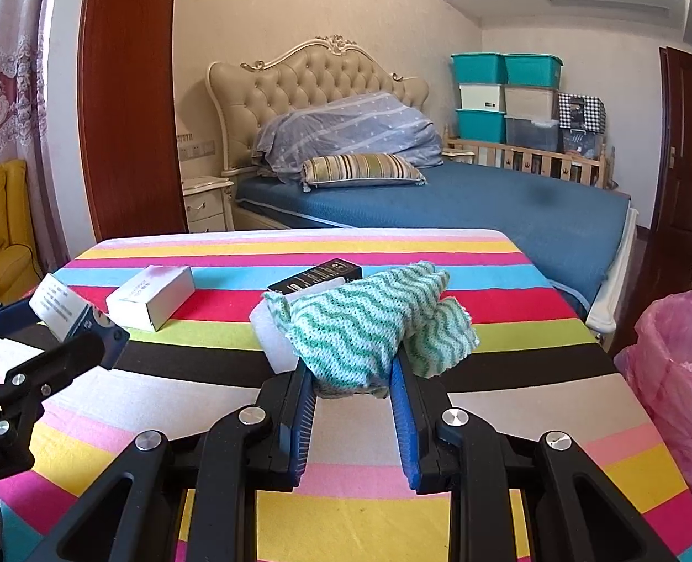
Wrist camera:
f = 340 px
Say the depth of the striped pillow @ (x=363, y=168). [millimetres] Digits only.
1481

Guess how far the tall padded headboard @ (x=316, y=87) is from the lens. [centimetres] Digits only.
214.6

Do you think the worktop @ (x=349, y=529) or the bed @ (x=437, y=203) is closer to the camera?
worktop

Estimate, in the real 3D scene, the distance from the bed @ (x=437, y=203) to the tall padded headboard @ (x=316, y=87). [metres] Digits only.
1.529

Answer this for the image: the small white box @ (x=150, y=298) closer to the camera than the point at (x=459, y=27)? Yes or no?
Yes.

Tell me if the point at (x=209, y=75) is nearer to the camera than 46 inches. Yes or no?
No.

